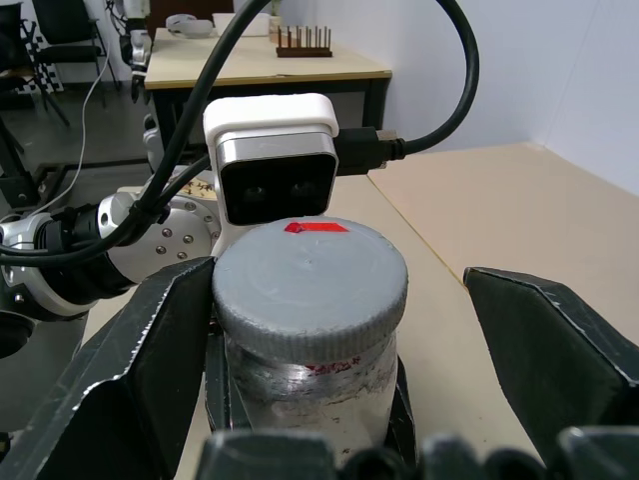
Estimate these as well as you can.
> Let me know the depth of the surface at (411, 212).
58 cm
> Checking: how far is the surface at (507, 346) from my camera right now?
8 cm
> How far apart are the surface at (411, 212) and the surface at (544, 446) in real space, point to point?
52 cm
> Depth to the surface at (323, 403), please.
9 cm
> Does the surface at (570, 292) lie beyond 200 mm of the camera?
no
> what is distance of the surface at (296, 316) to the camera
8 cm
